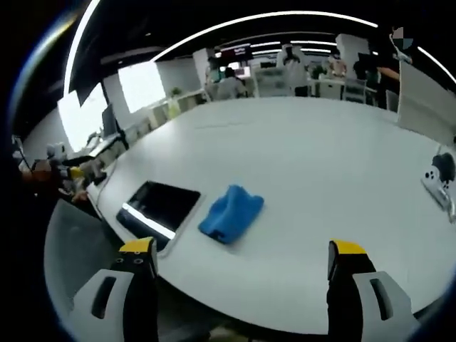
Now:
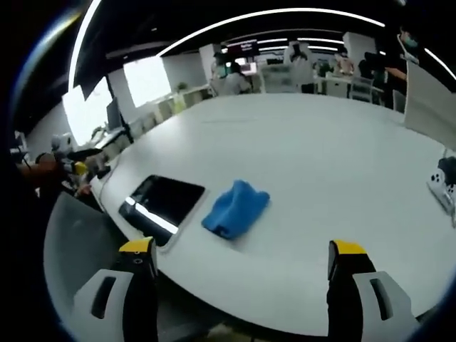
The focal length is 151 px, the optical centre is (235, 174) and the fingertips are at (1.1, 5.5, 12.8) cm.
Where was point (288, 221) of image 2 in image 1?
[283, 224]
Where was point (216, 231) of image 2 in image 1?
[213, 236]
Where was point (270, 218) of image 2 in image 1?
[266, 221]
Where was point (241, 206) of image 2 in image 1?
[236, 210]
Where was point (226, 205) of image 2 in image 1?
[221, 210]
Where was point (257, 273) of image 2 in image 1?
[254, 275]
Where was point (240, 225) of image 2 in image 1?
[236, 229]
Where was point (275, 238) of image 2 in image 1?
[271, 240]
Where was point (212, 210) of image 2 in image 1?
[208, 215]
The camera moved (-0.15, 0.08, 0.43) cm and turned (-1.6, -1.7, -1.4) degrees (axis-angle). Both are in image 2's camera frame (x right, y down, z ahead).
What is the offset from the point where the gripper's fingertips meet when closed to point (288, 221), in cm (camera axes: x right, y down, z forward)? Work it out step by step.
Same point in image 1: (283, 224)
Lens distortion: small
Without the rotation = (283, 224) rotated by (1.6, 1.7, 1.4) degrees = (286, 221)
Parallax in x = 286 - 288 = -2 px, too small to triangulate
Depth ≈ 21.9 cm
Right of the camera ≈ 8.3 cm
Down from the camera ≈ 7.5 cm
From the fingertips = (right, down, depth) - fingertips = (8.3, 7.5, 21.9) - (1.1, 5.5, 12.8) = (7.2, 2.0, 9.1) cm
Would the fingertips close on that exact spot? no
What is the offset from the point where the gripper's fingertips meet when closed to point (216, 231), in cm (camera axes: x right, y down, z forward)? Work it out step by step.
Same point in image 1: (213, 236)
Lens distortion: small
Without the rotation = (213, 236) rotated by (1.6, 1.7, 1.4) degrees = (216, 230)
Parallax in y = 230 - 231 = -1 px, too small to triangulate
Depth ≈ 21.9 cm
Right of the camera ≈ -2.9 cm
Down from the camera ≈ 8.8 cm
From the fingertips = (right, down, depth) - fingertips = (-2.9, 8.8, 21.9) - (1.1, 5.5, 12.8) = (-4.0, 3.3, 9.1) cm
Would the fingertips close on that exact spot? no
